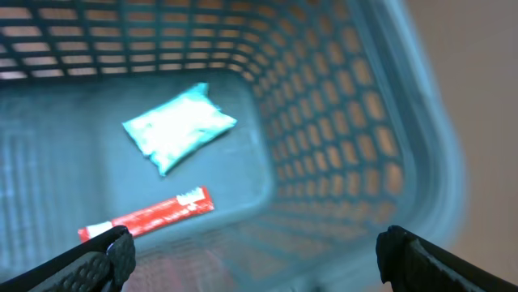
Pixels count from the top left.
### How far across, left or right, is the barcode at 186,199 from the jaws in inches? A rough figure will do.
Left 4 in

### Camera-to-barcode at 186,199 range in inches? A rough figure will do.
About 14 in

### Horizontal alignment with the basket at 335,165 requires moving which way, left or right?
Right

### Along the gripper's pointing direction, how far is the fingertip plane from the basket in inches? A rough figure will do.
About 7 in

